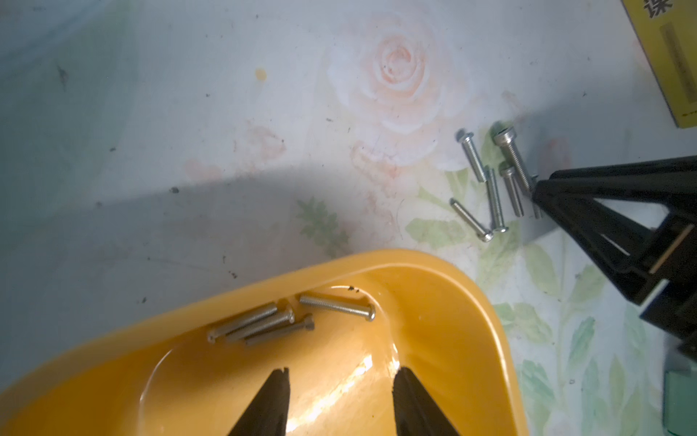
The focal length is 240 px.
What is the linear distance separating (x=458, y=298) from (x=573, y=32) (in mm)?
258

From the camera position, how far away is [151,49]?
11.4 centimetres

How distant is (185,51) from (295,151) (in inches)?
2.62

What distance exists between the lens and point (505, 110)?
0.180 meters

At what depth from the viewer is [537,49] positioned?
19.1cm

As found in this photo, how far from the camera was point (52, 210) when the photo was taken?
0.334 feet

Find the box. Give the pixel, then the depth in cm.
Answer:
(452,287), 9.4 cm

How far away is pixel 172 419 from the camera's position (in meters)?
0.110

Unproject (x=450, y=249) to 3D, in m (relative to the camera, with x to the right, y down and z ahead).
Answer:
(0.073, 0.011, 0.161)

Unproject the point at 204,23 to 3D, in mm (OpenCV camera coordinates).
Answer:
(-67, -97, 121)

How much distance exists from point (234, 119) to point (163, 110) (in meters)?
0.031

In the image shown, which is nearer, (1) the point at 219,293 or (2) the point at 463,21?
(1) the point at 219,293

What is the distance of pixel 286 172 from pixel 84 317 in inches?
4.18

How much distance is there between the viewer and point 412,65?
15.7 centimetres

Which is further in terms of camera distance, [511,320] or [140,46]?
[511,320]

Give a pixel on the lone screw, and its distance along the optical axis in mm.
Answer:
[338, 308], 134 mm

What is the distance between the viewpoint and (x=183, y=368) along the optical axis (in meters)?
0.113

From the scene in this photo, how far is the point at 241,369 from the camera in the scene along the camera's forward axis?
120 millimetres

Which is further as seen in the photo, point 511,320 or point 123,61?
point 511,320
